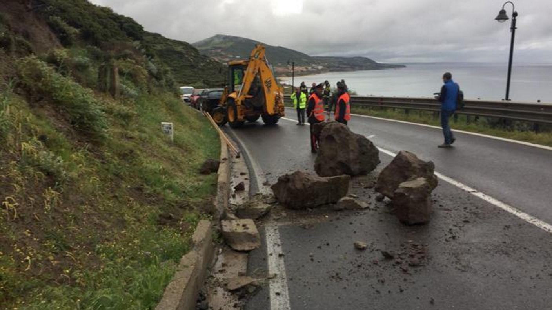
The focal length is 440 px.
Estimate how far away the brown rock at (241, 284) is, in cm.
441.0
